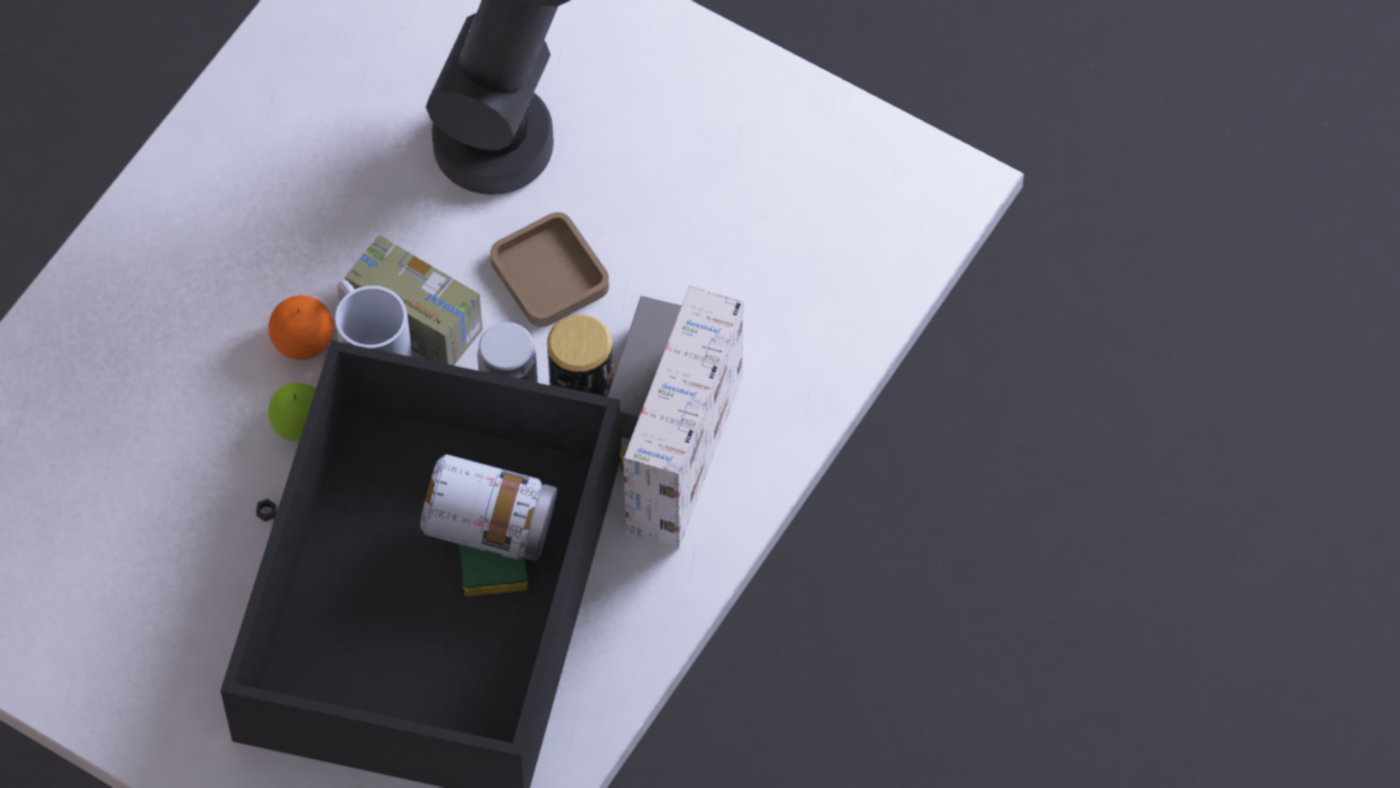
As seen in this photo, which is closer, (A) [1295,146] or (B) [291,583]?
(B) [291,583]

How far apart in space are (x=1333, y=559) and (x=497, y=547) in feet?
4.83

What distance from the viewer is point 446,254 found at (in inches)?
180.64

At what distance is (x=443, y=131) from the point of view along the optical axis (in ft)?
14.95

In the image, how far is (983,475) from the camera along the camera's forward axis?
17.999 ft

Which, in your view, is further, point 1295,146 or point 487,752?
point 1295,146

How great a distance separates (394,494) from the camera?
4.45 metres

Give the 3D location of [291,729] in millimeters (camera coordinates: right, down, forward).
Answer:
(-399, 328, 4256)

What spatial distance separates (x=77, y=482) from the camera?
4.46 m

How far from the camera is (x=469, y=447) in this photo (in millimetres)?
4474

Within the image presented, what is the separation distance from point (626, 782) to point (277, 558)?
1.08 meters

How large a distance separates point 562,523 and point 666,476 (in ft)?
0.60

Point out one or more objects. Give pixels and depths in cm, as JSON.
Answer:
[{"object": "box", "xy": [683, 416], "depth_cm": 431.0}]

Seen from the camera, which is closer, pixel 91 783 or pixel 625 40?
pixel 625 40

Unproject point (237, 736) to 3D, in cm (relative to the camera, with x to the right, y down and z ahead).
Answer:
(-45.7, 33.8, 430.3)

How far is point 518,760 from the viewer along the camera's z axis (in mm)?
4192

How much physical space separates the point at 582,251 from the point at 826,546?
3.157 ft

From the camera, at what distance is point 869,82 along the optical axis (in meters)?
5.77
